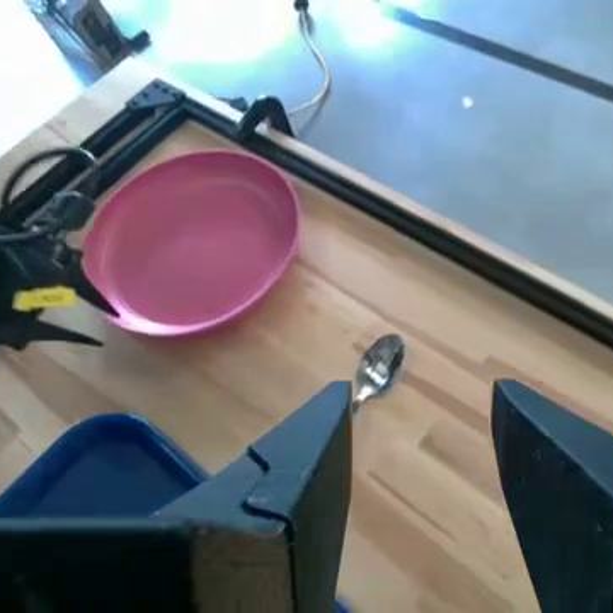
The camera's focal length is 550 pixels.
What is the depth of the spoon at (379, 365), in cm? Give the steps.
Actual size ≈ 8.3 cm
Edge pixels: (356, 412), (395, 334)
Size in pixels = √((395 - 356)² + (412 - 334)²) = 87 px
Depth = focal length × actual size / size in pixels = 550 × 8.3 / 87 = 52.5 cm
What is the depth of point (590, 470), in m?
0.069
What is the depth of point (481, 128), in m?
1.848
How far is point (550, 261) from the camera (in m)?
1.564
